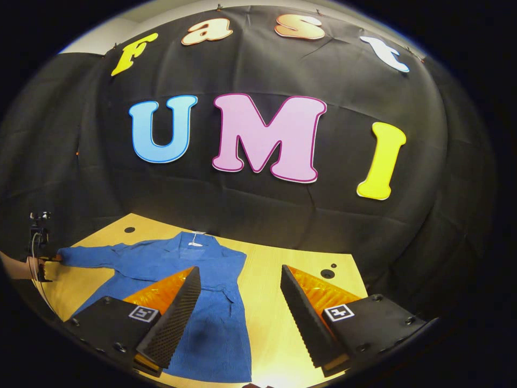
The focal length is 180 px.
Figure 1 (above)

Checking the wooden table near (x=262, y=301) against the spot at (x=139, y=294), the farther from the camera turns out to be the wooden table near (x=262, y=301).
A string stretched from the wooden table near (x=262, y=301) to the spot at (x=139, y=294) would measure forty-three centimetres.
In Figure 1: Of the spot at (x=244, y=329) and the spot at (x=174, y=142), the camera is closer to the spot at (x=244, y=329).
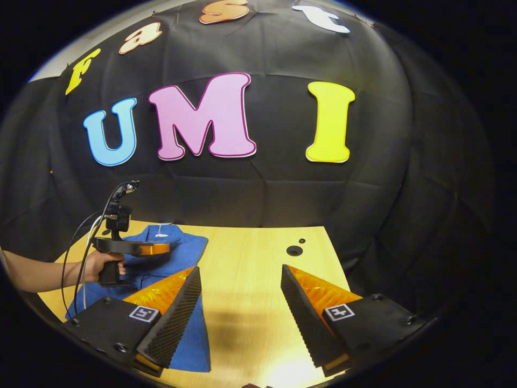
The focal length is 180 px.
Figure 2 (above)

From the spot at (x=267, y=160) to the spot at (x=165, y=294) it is fifty-two centimetres.
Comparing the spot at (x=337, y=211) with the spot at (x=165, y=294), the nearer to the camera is the spot at (x=165, y=294).
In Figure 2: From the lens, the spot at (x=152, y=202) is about sixty-six centimetres away.
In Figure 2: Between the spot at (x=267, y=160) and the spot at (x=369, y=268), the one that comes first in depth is the spot at (x=267, y=160).
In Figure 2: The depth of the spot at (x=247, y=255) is fifty-three centimetres.
